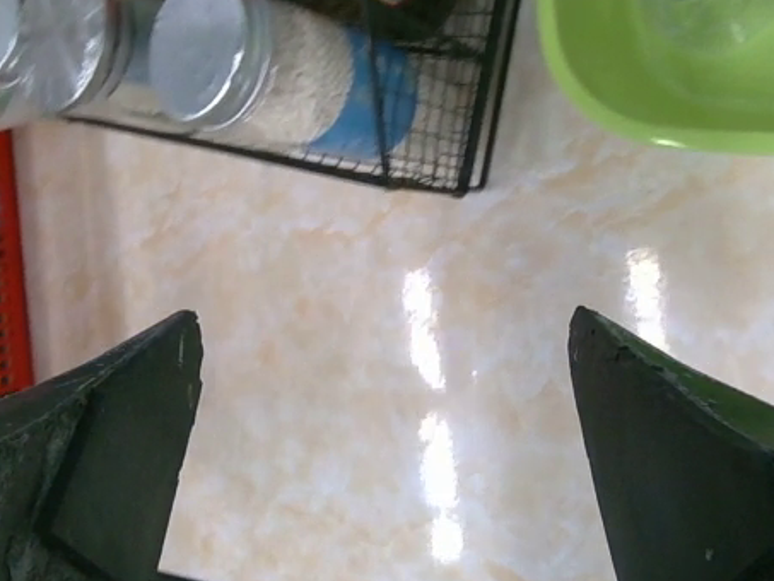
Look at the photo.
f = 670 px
### Suppose two copies of the lime green plastic tub located at (759, 98) slid sideways at the same speed in opposite directions. Which way, right or left, is the one that exits the photo first going?
right

### Suppose the lime green plastic tub located at (759, 98) gets flicked horizontally so it leaves the picture as soon as possible. Does it go left or right?
right

